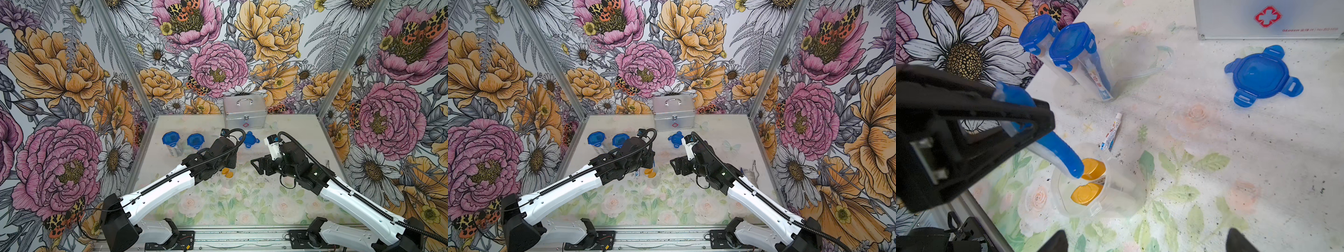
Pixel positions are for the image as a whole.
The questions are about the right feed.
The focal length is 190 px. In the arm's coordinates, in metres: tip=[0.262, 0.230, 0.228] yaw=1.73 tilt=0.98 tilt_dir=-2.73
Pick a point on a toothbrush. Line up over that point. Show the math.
Toothbrush: at (1058, 147)
Going straight down, the gripper lands at: (1200, 234)
Gap right in the picture ≈ -0.092 m
Gap up in the picture ≈ 0.064 m
Picture right, in the arm's axes = (cos(yaw), sin(yaw)) = (cos(1.73), sin(1.73)) = (-0.159, 0.987)
Picture up, in the arm's axes = (-sin(yaw), cos(yaw)) = (-0.987, -0.159)
Move = gap right × picture right + gap up × picture up = -0.092 × (-0.159, 0.987) + 0.064 × (-0.987, -0.159) = (-0.049, -0.101) m
Goal = tip + move = (0.262, 0.230) + (-0.049, -0.101) = (0.213, 0.129) m
Distance to move = √((-0.049)² + (-0.101)²) = 0.112 m
Lined up before moving (within 0.02 m)? 0.112 ≥ 0.02, so no
